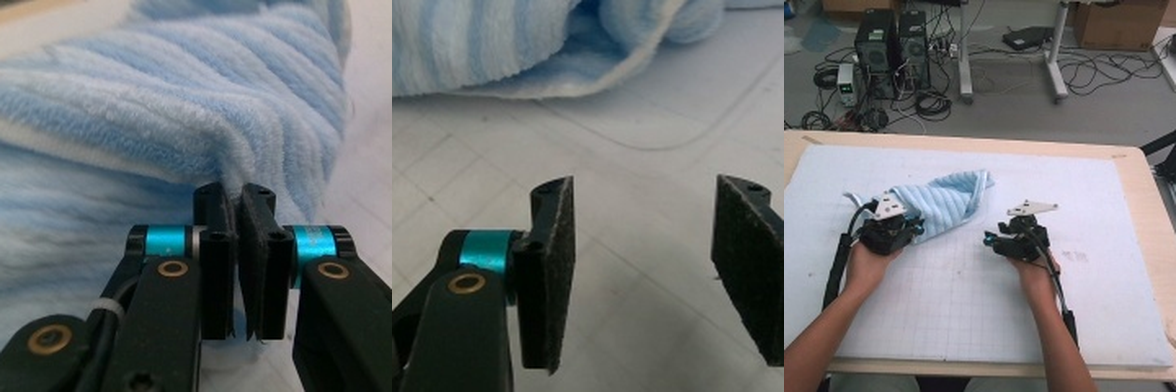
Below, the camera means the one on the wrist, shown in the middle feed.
> Please verify whether the lens is less than 20 centimetres from the white gridded mat located at (676, 91). Reply YES or NO.
YES
> Find the depth of the spot at pixel (643, 70). No need to be exact.
From where the picture was taken, the spot at pixel (643, 70) is about 17 centimetres away.
> Next: the spot at pixel (674, 203) or the spot at pixel (771, 89), which is closer to the camera?
In the depth comparison of the spot at pixel (674, 203) and the spot at pixel (771, 89), the closer one is the spot at pixel (674, 203).
